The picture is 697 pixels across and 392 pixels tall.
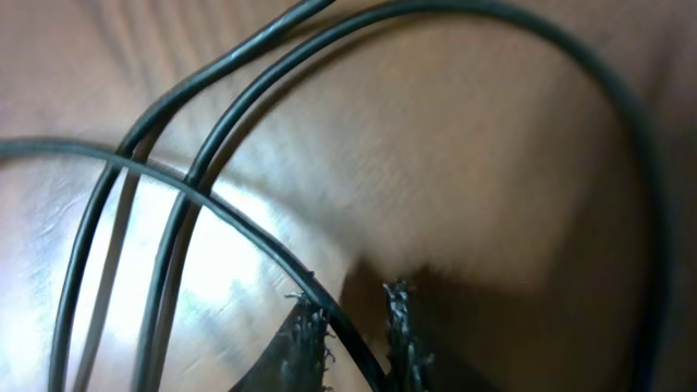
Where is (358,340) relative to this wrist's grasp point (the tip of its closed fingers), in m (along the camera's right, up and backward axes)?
(0.004, -0.009, -0.012)

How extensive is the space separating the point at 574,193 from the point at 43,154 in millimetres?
174

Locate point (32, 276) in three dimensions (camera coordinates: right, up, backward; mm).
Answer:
(-108, -28, -121)

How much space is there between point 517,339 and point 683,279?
1.98 inches

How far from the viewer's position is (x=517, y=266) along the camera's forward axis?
0.11 meters

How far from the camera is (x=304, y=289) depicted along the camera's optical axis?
10.9cm

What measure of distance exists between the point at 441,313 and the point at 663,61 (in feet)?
0.33

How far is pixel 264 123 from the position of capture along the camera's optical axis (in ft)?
0.37

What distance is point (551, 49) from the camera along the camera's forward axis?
106 millimetres

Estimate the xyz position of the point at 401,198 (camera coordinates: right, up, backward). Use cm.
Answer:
(1.7, -0.1, -11.0)

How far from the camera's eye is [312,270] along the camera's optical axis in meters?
0.11

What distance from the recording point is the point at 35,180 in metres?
0.12

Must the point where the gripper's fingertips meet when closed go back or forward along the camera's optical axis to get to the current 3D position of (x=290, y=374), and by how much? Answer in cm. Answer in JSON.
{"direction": "back", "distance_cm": 3.1}

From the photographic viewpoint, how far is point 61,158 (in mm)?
120

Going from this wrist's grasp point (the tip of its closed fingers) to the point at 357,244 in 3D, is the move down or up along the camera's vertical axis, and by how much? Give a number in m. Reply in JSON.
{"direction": "up", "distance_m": 0.019}

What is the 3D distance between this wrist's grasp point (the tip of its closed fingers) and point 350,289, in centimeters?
1.7

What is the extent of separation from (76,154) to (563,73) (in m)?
0.16

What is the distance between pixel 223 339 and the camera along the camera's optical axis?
115mm

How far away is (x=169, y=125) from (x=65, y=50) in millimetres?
46

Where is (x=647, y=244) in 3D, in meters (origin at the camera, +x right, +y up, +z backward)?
(0.089, -0.015, -0.103)

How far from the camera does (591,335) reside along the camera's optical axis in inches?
4.12

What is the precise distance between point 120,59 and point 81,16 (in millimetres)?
21
